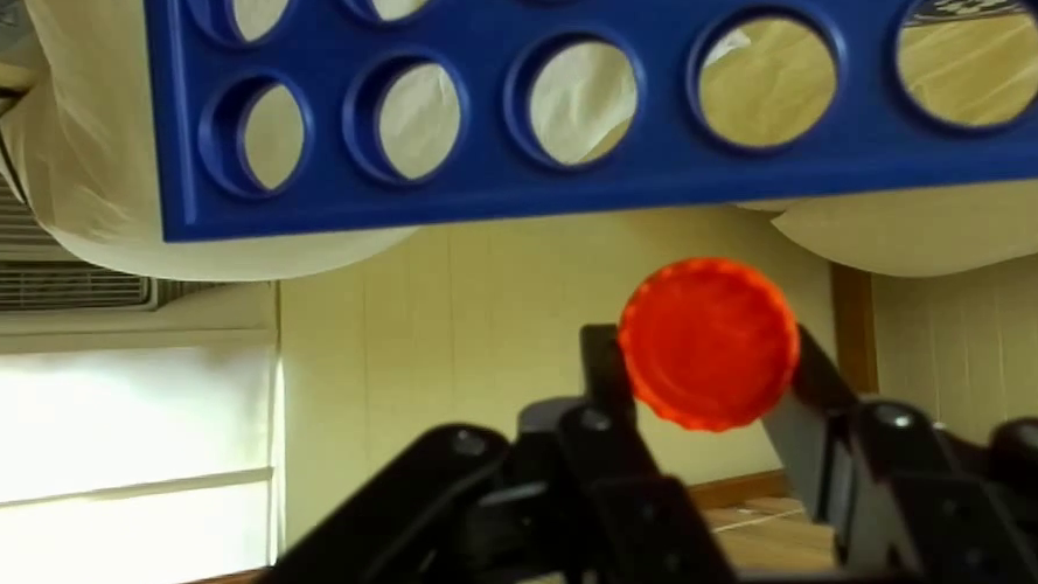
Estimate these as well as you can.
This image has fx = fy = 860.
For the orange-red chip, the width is 31 mm.
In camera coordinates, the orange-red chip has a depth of 150 mm.
